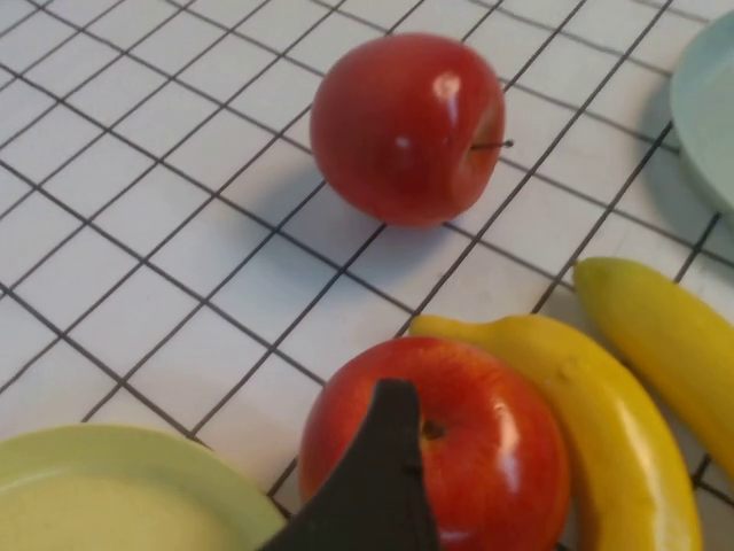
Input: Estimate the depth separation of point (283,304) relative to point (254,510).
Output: 2.5 inches
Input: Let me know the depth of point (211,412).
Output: 11.3 inches
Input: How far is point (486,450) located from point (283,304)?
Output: 5.7 inches
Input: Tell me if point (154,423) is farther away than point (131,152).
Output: no
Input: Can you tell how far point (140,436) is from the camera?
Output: 10.3 inches
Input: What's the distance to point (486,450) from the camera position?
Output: 7.3 inches
